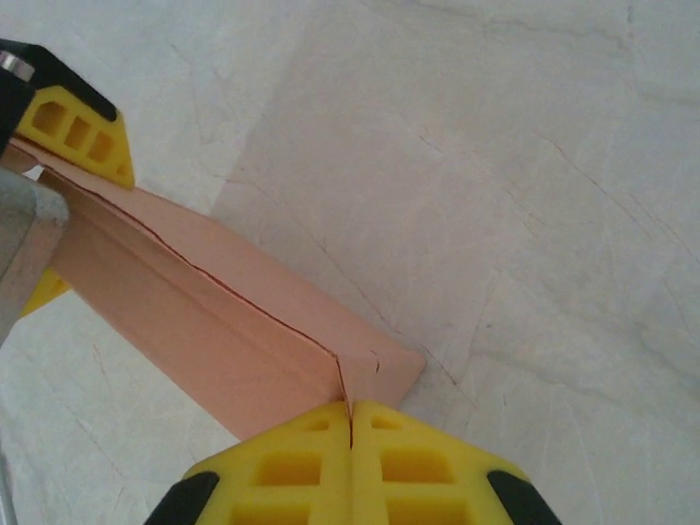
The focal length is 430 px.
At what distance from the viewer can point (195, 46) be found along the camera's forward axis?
0.964 feet

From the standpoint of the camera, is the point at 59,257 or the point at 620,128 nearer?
the point at 59,257

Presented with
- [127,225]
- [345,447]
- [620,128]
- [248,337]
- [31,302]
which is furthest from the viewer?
[620,128]

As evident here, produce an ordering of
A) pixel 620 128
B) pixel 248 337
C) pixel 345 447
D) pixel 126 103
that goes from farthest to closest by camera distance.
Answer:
pixel 126 103, pixel 620 128, pixel 248 337, pixel 345 447

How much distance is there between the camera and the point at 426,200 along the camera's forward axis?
0.225 metres

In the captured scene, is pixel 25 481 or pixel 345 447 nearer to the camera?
pixel 345 447

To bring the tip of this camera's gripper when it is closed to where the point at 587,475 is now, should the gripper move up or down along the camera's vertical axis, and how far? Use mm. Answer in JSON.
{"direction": "down", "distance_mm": 55}

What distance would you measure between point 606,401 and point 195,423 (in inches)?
8.21

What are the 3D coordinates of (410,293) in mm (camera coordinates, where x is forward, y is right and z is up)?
(219, 33, -15)

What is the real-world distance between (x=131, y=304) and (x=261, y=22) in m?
0.224

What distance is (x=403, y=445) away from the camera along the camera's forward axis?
0.071 m

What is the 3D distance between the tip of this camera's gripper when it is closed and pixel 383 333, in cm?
12.7

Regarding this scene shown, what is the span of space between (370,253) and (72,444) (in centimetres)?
22.0

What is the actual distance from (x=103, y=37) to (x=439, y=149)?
10.86 inches

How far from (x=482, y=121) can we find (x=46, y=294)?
21.4cm

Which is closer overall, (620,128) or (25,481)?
(620,128)

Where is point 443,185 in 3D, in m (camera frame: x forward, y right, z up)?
(0.224, 0.051, 0.041)

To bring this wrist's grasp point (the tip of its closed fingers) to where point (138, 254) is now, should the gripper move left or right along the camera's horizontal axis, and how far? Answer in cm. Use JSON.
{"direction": "left", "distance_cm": 6.8}

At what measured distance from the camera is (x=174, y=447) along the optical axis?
0.798 feet

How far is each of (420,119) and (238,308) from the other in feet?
0.538

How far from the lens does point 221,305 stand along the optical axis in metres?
0.121

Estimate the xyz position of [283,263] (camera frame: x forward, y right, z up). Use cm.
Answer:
(24.2, -3.4, 0.1)

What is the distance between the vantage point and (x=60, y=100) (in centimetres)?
13.6

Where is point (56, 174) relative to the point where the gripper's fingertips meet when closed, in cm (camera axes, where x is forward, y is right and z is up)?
(4.1, -9.2, 6.3)

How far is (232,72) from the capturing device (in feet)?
0.919

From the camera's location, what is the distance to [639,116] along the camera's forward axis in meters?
0.202

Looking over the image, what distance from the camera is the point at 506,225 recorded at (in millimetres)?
211
